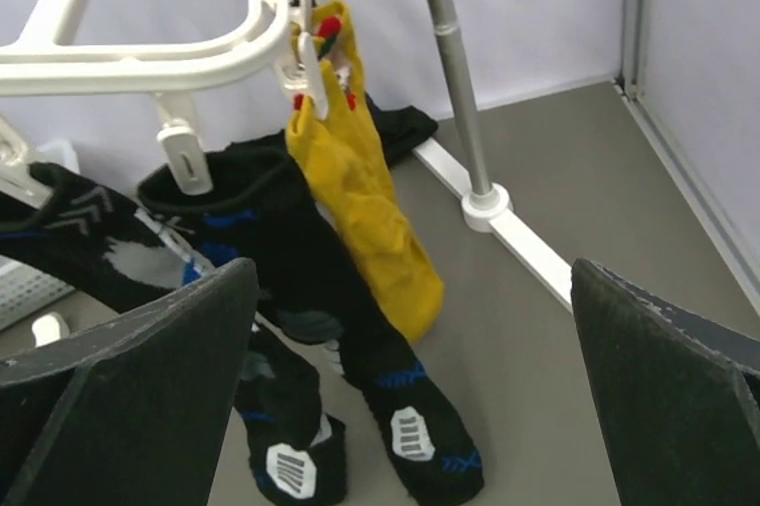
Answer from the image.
How wide should I open the fingers to get around the white clip at (179, 140), in cm?

1.5 centimeters

From where this photo was taken, how far away is the white basket, in cm?

64.4 centimeters

How much does the white clip at (179, 140) measure along its longest side, in cm?

4.7 centimeters

